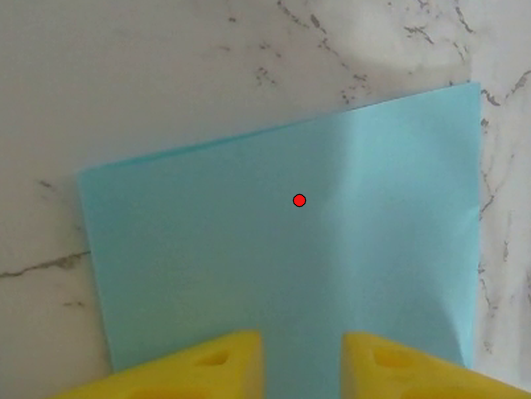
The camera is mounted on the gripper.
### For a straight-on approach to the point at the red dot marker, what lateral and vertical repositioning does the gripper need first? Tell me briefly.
Just 0.001 m to the left and 0.026 m up.

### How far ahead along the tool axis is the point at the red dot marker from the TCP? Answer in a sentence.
That'd be 0.014 m.

